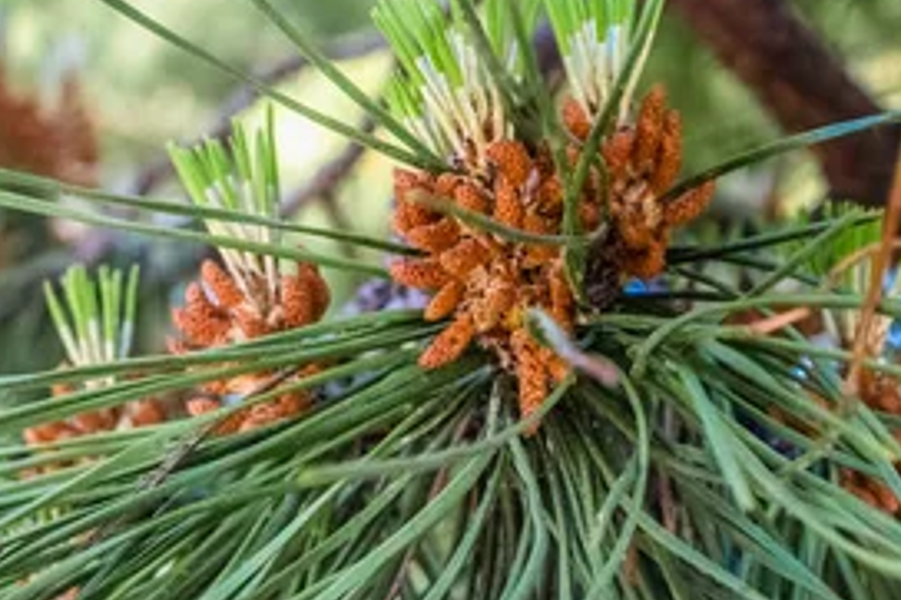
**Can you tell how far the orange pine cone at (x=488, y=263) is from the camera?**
468 mm

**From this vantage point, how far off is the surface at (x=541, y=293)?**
467 mm

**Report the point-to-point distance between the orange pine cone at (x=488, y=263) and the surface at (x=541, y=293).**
11 mm

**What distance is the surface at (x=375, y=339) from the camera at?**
476 mm

